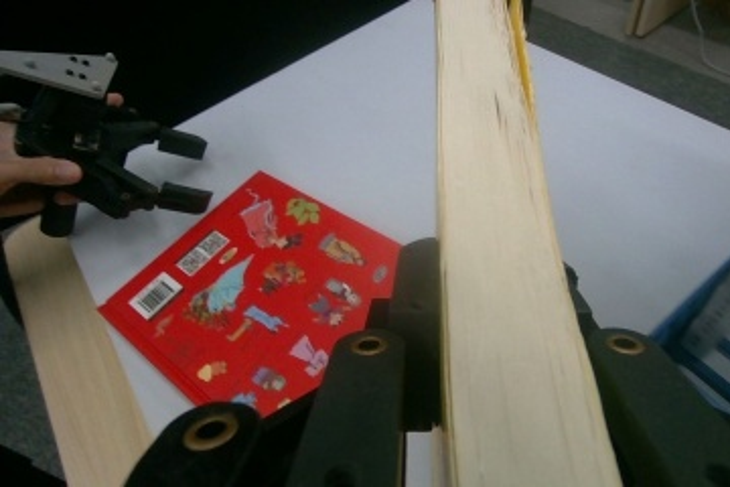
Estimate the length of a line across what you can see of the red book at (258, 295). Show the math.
Actual size ≈ 17.3 cm
Edge pixels: (170, 382), (342, 215)
Size in the image = √((342 - 170)² + (382 - 215)²) = 240 px
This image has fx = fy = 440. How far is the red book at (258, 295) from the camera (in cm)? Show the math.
Depth = focal length · actual size / size in the image = 440 · 17.3 / 240 = 31.7 cm
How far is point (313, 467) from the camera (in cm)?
5.0
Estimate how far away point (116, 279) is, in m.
0.37
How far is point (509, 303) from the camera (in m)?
0.07
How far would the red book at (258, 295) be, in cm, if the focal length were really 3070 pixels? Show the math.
Depth = focal length · actual size / size in the image = 3070 · 17.3 / 240 = 221.3 cm
